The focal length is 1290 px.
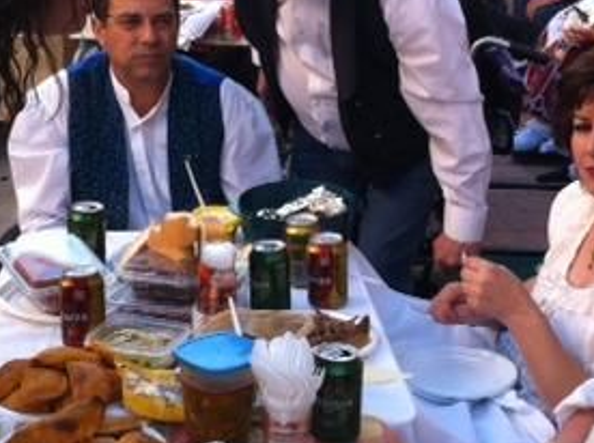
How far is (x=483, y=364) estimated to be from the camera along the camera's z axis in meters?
2.89

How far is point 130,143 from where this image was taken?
11.9 feet

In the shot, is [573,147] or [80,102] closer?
[573,147]

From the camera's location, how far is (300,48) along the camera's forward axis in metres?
3.82

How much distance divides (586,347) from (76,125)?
1.50 meters

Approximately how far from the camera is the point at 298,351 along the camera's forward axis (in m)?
2.13

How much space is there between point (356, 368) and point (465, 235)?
5.09 ft

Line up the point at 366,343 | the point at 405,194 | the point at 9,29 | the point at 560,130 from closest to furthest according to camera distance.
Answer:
the point at 9,29, the point at 366,343, the point at 560,130, the point at 405,194

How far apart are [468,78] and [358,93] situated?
32 centimetres

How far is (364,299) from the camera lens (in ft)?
9.57

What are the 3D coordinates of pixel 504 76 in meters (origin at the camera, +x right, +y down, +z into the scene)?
(0.92, -0.64, 5.71)

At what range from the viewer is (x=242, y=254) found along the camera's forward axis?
3029 millimetres

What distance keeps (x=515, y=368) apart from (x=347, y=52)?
116cm

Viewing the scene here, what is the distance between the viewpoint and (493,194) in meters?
5.99

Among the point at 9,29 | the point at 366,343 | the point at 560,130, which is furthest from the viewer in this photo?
the point at 560,130

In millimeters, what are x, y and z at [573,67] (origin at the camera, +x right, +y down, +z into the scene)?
(655, -365, 3055)

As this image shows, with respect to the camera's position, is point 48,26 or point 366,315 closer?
point 48,26

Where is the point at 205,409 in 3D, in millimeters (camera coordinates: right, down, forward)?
(-147, 301, 2092)

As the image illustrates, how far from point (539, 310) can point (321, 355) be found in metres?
0.83

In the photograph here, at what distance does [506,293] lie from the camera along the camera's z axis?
2.83 meters

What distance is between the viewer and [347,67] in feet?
12.1

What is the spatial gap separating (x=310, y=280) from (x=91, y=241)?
55 centimetres

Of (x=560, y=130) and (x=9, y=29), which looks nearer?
(x=9, y=29)
